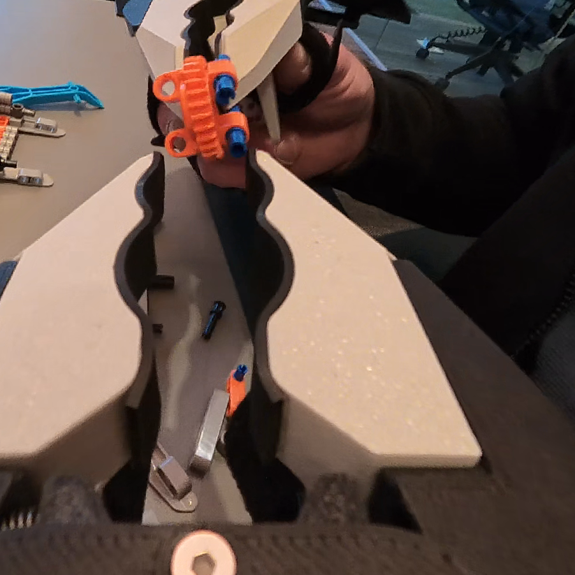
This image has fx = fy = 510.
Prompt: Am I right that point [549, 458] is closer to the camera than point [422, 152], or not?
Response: yes

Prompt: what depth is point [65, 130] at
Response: about 0.347 meters

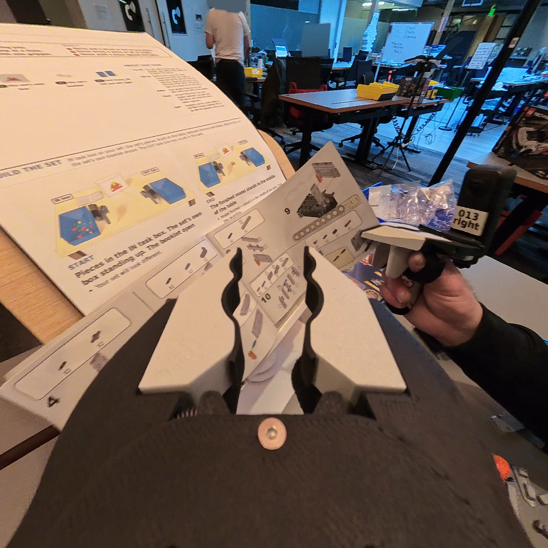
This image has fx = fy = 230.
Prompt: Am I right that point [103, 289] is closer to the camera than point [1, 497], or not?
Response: yes

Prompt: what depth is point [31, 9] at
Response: about 2.482 meters

